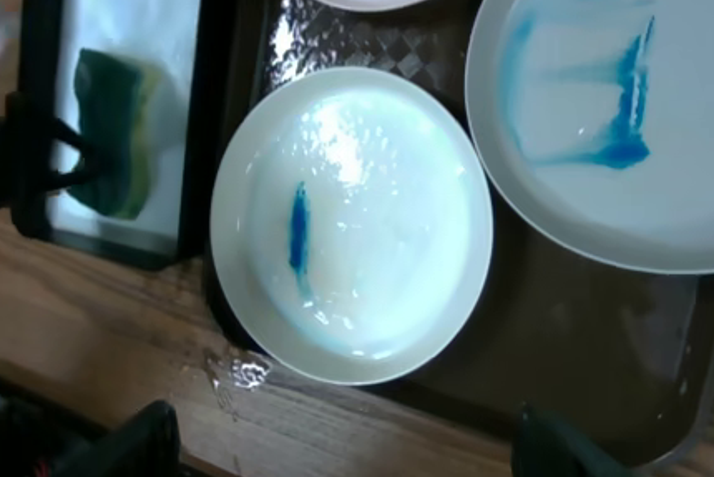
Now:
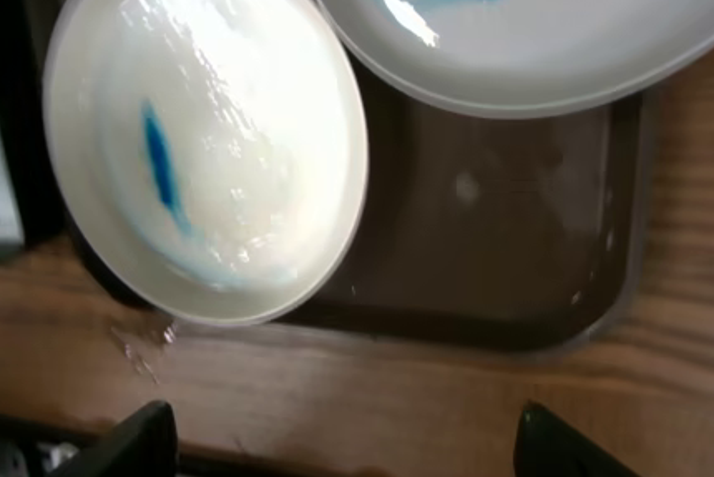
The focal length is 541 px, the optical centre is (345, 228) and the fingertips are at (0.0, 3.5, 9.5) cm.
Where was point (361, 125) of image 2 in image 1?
[488, 242]
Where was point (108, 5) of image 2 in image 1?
[297, 103]
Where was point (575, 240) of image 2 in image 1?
[652, 380]
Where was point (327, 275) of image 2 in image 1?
[427, 361]
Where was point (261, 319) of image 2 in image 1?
[354, 385]
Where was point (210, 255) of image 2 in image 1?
[318, 317]
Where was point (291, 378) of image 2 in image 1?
[363, 444]
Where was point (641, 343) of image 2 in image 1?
out of view
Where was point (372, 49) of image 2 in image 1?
[508, 186]
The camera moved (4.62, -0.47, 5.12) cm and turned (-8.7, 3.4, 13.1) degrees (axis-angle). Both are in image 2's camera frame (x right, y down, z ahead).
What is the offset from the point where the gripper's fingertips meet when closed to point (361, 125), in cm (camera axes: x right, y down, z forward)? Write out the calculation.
Match in image 1: (488, 242)
Lens distortion: small
With the camera's turn undone = (488, 242) rotated by (8.7, -3.4, -13.1) degrees = (446, 131)
Disparity in x = 446 − 361 = 85 px
Pixels from centre = 446 − 345 = 101 px
Depth = (focal length × move right − pixels from centre × move ahead) / disparity = (541 × 4.62 − 101 × 5.12) / 85 = (2499.42 − 517.12) / 85 = 1982.3 / 85 = 23.3 cm
Right of the camera = (x − centre x) × depth / focal length = (361 − 345) × 23.3 / 541 = 0.7 cm
Down from the camera = (y − centre y) × depth / focal length = (125 − 228) × 23.3 / 541 = -4.4 cm
From the fingertips = (right, down, depth) − fingertips = (0.7, -4.4, 23.3) − (0.0, 3.5, 9.5) = (0.7, -7.9, 13.8) cm
Between the fingers? no
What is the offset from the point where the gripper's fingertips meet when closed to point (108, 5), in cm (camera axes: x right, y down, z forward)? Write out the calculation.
Match in image 1: (297, 103)
Lens distortion: small
With the camera's turn undone = (297, 103) rotated by (8.7, -3.4, -13.1) degrees = (223, 31)
Disparity in x = 223 − 108 = 115 px
Pixels from centre = 223 − 345 = -122 px
Depth = (focal length × move right − pixels from centre × move ahead) / disparity = (541 × 4.62 − (-122) × 5.12) / 115 = (2499.42 − (-624.64)) / 115 = 3124.06 / 115 = 27.2 cm
Right of the camera ≈ -12.0 cm
Down from the camera ≈ -11.3 cm
From the fingertips = (right, down, depth) − fingertips = (-12.0, -11.3, 27.2) − (0.0, 3.5, 9.5) = (-12.0, -14.8, 17.7) cm
Between the fingers? no
